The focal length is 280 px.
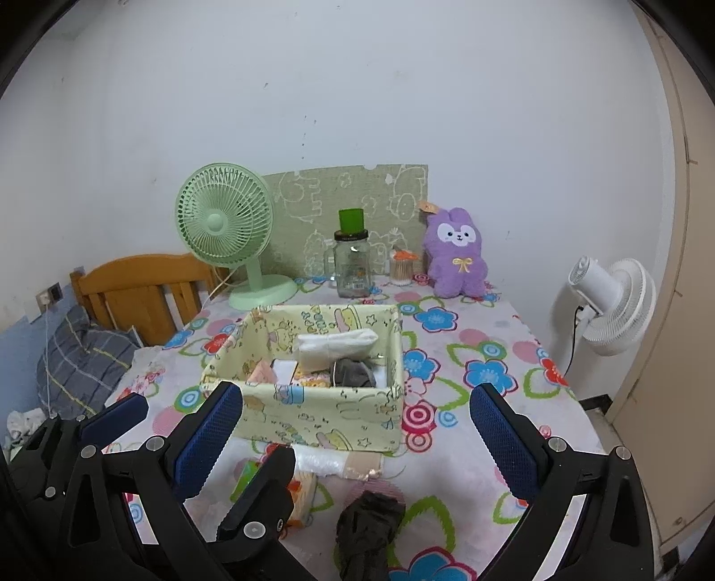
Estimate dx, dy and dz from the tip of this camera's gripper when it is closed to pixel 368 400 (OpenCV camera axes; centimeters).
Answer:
(0.9, 4.1, 8.8)

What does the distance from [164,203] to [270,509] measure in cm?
89.3

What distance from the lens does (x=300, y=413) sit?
0.235 m

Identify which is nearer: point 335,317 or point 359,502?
point 359,502

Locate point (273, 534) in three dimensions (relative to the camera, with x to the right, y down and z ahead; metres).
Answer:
(-0.025, 0.070, 0.060)

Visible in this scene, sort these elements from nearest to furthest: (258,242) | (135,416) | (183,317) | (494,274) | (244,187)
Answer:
1. (135,416)
2. (244,187)
3. (258,242)
4. (494,274)
5. (183,317)

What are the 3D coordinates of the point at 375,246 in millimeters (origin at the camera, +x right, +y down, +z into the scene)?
(51, -152, 691)

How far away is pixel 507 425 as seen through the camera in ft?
0.252

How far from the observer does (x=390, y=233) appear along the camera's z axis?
2.206ft

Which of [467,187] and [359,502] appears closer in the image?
[359,502]

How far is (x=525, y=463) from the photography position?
6.1cm

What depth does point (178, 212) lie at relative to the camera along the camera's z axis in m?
0.451

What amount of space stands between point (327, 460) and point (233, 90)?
0.821m

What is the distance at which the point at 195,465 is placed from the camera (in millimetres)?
66

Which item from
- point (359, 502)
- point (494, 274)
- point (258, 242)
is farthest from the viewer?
point (494, 274)

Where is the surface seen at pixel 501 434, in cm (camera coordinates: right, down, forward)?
(5.1, 4.5, 7.9)

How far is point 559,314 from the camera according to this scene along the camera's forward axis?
2.386 ft

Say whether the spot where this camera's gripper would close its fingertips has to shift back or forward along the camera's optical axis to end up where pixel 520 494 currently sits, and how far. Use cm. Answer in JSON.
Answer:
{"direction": "back", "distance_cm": 7.1}

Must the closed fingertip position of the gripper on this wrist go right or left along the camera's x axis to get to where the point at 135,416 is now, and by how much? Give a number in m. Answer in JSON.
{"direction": "left", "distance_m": 0.135}

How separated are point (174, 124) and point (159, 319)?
670 millimetres

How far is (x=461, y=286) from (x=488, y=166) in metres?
0.324

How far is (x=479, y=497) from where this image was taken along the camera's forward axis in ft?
0.641

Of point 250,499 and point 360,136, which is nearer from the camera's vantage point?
point 250,499

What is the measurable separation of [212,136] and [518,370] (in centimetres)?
86.5

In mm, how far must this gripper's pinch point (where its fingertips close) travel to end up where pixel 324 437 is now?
157

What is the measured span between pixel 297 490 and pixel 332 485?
1.54 inches

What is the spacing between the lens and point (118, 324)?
85.8 centimetres
